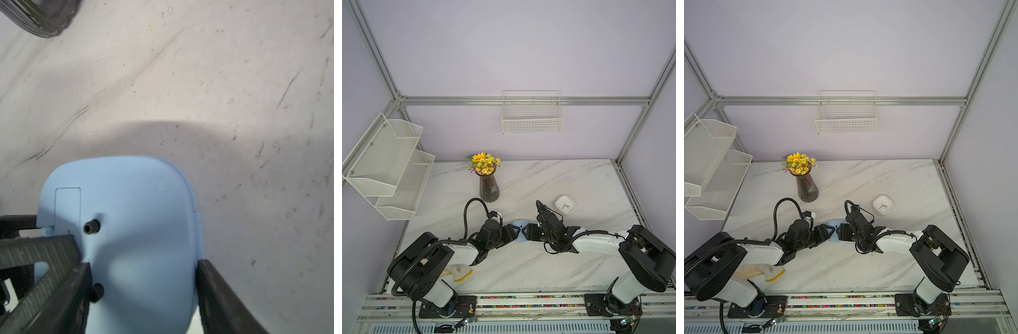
I'd like the distance from the camera to the closed rectangular cover at (68,202). Measure in centimetres.
10.2 cm
Tell me how far into the scene the spot at (244,287) sits, measured from the camera. Measure in centimetres.
11.5 cm
For this image, determine the depth of the spot at (301,255). Measure in centimetres.
10.6 cm
I need the depth offset of the spot at (229,25) relative to the spot at (332,47), please. Measure in centimetres.
2.1 cm
Of the spot at (118,188) and the spot at (156,77), which lies nearer to the camera?
the spot at (118,188)
quick q: the spot at (203,299) under 20 cm from the cam?
yes
